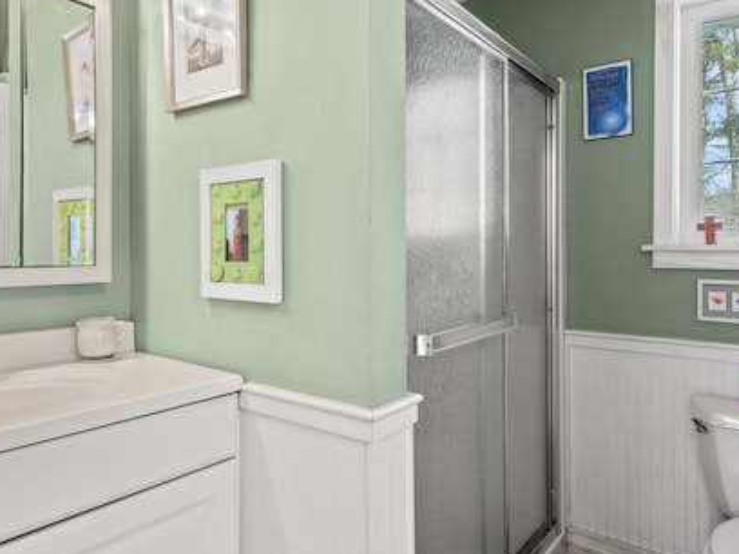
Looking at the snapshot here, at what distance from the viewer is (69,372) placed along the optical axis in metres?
1.36

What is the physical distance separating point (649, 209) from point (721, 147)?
348 millimetres

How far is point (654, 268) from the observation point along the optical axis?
81.6 inches

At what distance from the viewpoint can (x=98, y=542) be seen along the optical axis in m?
1.05

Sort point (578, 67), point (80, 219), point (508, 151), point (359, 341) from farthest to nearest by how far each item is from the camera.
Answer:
point (578, 67), point (508, 151), point (80, 219), point (359, 341)

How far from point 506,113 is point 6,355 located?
1661mm

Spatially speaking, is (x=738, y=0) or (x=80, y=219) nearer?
(x=80, y=219)

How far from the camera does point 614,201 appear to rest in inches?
84.8

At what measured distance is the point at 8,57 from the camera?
1.36 m

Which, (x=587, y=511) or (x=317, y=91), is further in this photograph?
(x=587, y=511)

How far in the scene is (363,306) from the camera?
1.08m

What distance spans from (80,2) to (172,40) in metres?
0.31

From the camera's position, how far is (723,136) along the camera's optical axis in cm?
200

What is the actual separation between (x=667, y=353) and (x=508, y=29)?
1.57 metres

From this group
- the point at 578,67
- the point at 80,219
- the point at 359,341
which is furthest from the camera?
the point at 578,67

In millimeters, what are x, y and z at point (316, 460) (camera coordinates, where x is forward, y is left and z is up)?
(1167, 112, -391)

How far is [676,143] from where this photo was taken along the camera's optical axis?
6.65ft

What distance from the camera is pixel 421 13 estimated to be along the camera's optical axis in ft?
4.53

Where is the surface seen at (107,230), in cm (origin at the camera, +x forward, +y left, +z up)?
(155, 74, 13)

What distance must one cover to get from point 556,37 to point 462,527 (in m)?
1.98

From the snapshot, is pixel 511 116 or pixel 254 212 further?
pixel 511 116

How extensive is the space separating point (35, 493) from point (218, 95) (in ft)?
2.99

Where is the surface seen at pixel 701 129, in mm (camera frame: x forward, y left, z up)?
(2038, -1303, 579)
